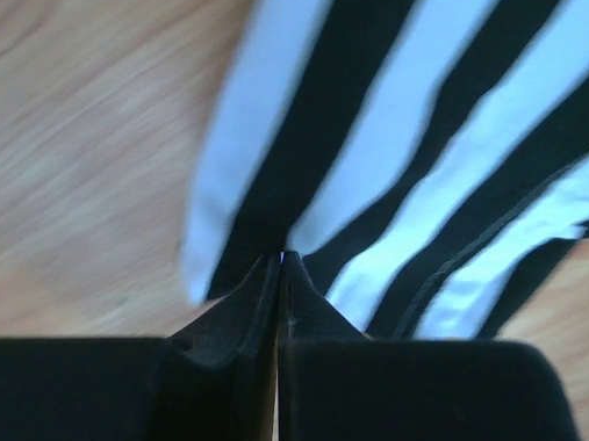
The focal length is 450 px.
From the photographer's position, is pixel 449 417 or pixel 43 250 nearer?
pixel 449 417

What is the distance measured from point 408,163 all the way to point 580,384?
190 mm

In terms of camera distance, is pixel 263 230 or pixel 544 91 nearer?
pixel 544 91

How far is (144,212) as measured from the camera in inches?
6.13

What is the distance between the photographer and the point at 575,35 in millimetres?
125

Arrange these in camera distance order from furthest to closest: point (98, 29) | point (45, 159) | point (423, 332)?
point (423, 332) → point (45, 159) → point (98, 29)

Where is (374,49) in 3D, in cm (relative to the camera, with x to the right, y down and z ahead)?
(2.3, -4.8, 12.5)

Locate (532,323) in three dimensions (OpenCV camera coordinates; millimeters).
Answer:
(112, 48, 210)

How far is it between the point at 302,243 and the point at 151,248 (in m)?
0.055

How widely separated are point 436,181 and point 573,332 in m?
0.129

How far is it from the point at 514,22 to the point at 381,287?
10.2 cm

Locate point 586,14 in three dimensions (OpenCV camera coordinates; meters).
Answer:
(0.081, -0.058, 0.122)

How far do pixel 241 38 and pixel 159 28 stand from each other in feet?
0.072

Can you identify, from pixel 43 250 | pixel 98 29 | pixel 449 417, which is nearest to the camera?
pixel 449 417

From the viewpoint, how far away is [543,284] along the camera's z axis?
0.183 metres

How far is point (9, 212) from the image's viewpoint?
0.496 feet

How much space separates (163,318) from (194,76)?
104 mm

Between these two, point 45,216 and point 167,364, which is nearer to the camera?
point 167,364

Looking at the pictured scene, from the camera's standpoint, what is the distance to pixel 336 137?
140 mm

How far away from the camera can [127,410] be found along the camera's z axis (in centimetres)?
3.1

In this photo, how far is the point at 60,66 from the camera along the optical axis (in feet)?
0.407

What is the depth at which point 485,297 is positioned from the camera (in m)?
0.183

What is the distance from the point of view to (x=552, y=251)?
17.1 cm
